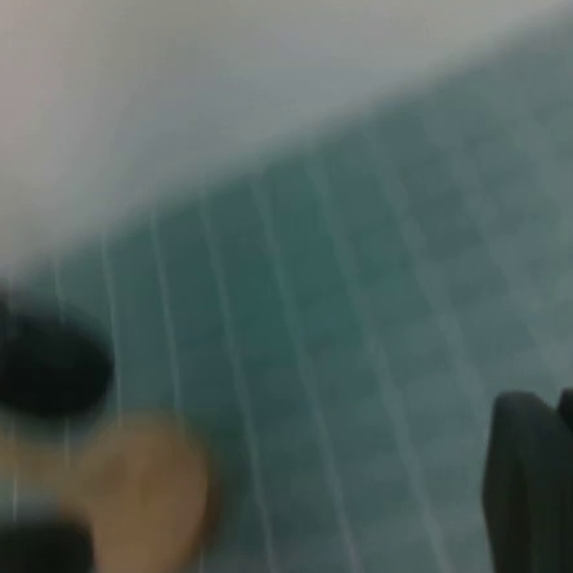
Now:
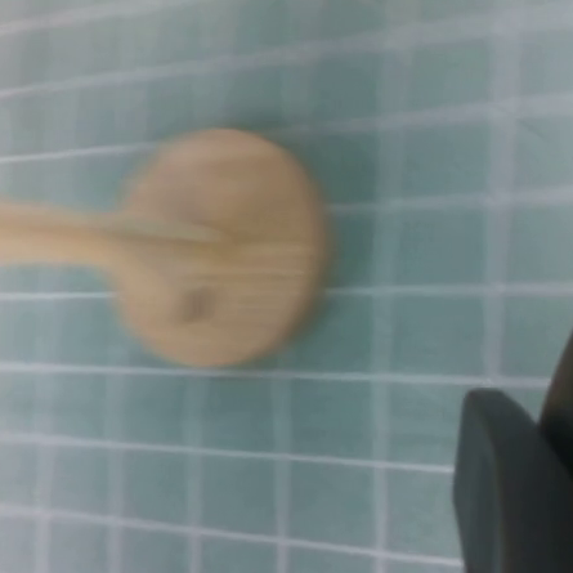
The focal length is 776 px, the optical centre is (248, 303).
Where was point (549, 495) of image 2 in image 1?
on the gripper
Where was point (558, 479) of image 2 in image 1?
on the gripper
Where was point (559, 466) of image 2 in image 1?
on the gripper
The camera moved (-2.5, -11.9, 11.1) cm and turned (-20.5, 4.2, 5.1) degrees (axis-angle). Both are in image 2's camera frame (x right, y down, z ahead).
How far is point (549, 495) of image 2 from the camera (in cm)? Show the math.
In image 1: it moves with the camera, so can't triangulate
Depth by eye ≈ 8.6 cm
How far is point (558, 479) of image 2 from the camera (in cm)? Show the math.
In image 1: it moves with the camera, so can't triangulate
Depth by eye ≈ 8.9 cm
